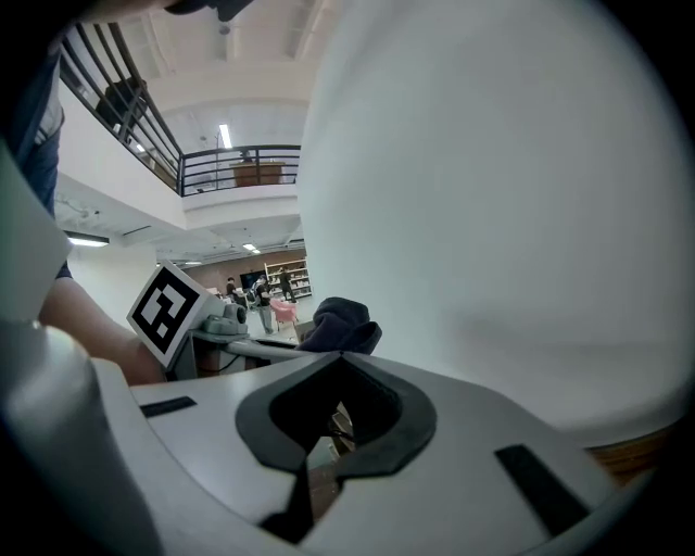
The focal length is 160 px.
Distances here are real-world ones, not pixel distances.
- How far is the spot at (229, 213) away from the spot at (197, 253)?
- 292 cm
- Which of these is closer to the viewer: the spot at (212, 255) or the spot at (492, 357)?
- the spot at (492, 357)
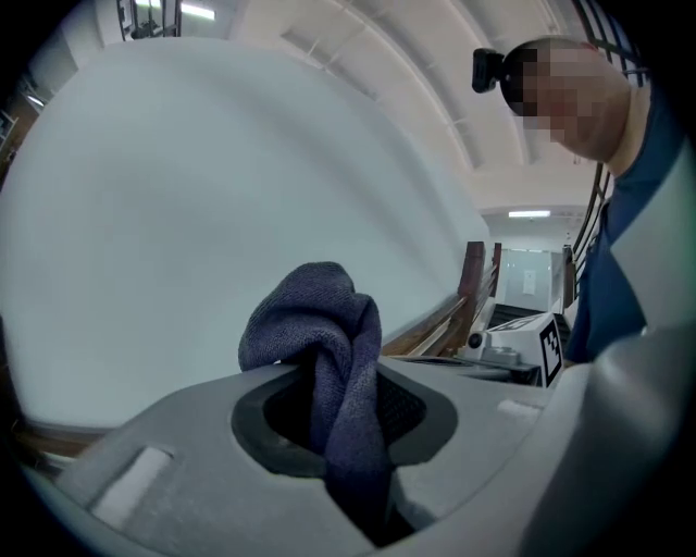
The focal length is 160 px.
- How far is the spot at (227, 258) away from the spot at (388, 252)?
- 48 cm
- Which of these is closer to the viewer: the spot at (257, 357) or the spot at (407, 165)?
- the spot at (257, 357)
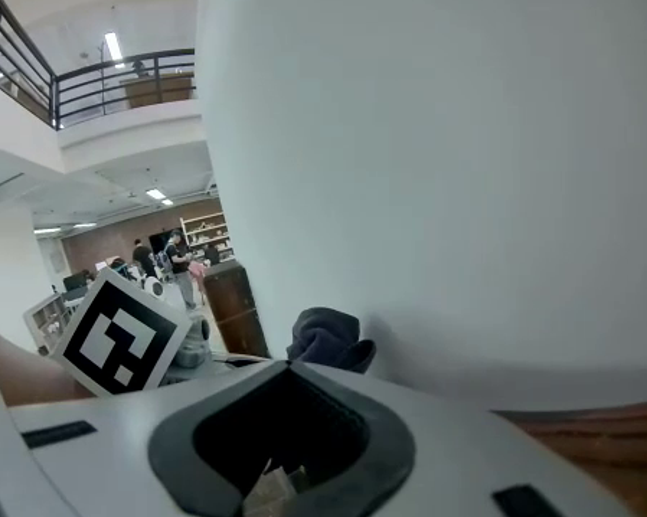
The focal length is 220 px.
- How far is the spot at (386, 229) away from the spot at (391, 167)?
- 5 cm
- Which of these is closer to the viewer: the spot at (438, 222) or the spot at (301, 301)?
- the spot at (438, 222)
